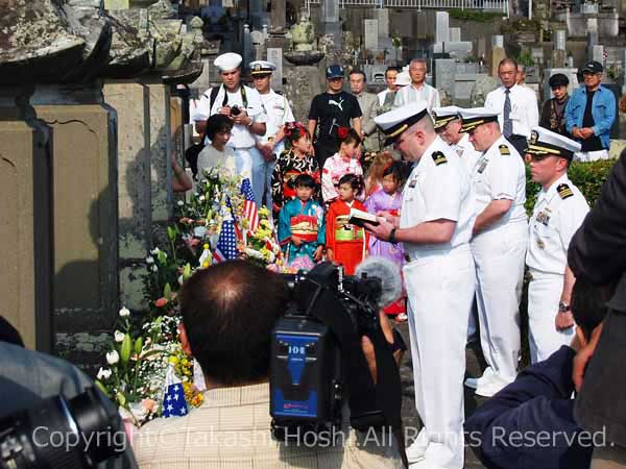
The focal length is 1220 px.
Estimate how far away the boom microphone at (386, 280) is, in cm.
393.8
